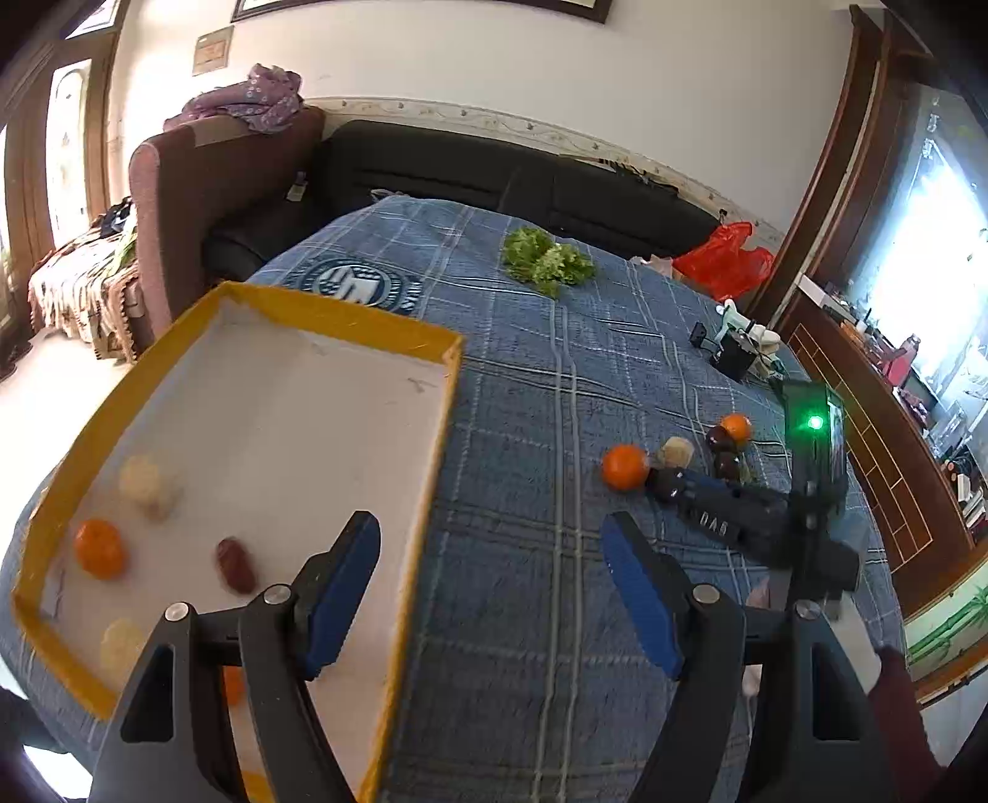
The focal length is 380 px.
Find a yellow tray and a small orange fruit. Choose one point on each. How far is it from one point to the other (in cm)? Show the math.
Yellow tray: pixel (355, 322), depth ≈ 29.0 cm
Small orange fruit: pixel (625, 461), depth ≈ 26.5 cm
Difference across the image ≈ 23.7 cm
Depth difference = 29.0 - 26.5 = 2.5 cm
Straight-line distance = √(difference across the image² + depth difference²) = √(23.7² + 2.5²) = 23.8 cm
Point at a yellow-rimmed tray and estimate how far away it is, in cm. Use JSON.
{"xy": [289, 411], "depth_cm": 24.2}
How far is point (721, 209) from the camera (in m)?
1.342
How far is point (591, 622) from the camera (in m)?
0.196
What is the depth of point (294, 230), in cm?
111.3
